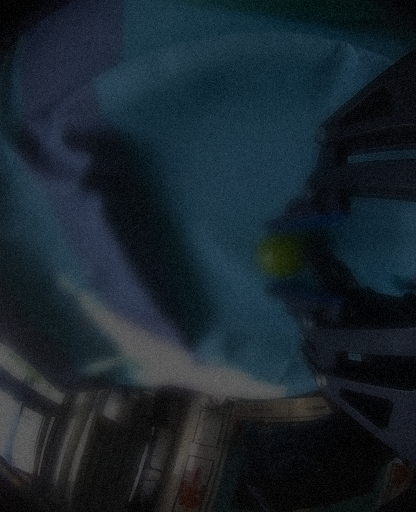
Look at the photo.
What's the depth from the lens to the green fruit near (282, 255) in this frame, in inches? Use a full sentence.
The estimated depth of the green fruit near (282, 255) from the camera is 4.8in.

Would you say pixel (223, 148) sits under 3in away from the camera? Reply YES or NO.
NO

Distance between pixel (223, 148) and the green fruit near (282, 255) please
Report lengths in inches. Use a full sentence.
Measured point to point, pixel (223, 148) and the green fruit near (282, 255) are 3.1in apart.

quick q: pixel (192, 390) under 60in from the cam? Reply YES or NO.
NO

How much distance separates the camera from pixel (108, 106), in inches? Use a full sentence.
The distance from the camera to pixel (108, 106) is 3.0in.

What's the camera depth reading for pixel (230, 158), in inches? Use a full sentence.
From the viewpoint of this photo, pixel (230, 158) is 4.6in away.

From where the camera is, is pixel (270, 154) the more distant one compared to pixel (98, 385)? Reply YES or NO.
NO

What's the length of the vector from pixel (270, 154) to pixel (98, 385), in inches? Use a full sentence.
Between pixel (270, 154) and pixel (98, 385), the distance is 27.2in.

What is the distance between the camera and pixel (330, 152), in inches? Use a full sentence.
Measured from the camera, pixel (330, 152) is 2.5in away.

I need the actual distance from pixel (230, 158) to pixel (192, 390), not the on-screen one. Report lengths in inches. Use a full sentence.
Going straight from pixel (230, 158) to pixel (192, 390) covers 102.6in.

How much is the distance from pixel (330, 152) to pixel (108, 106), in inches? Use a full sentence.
The segment joining pixel (330, 152) and pixel (108, 106) has a length of 4.7in.

